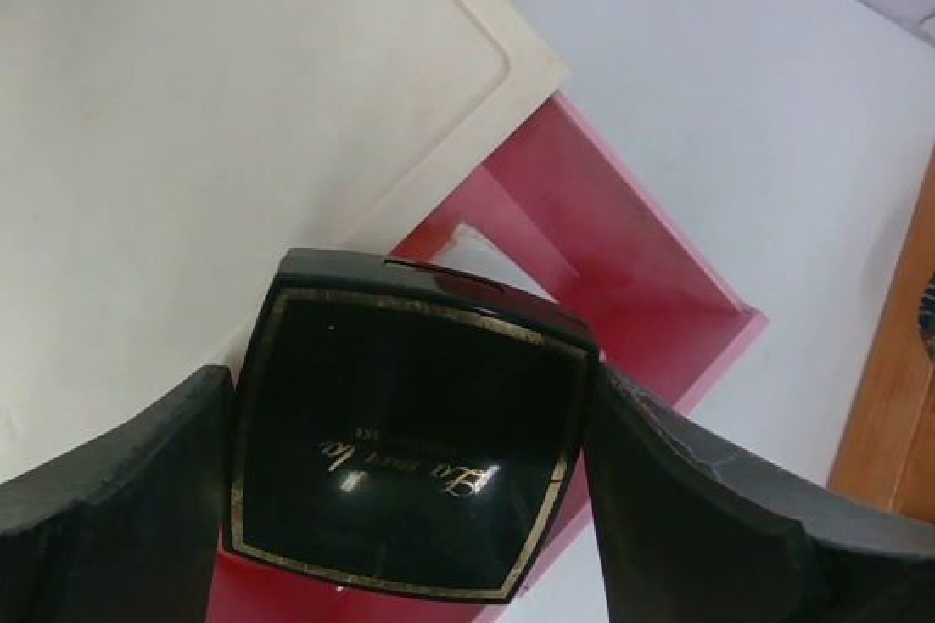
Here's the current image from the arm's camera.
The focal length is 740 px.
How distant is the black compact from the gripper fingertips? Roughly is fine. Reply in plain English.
The black compact sits 2 cm from the gripper's fingertips.
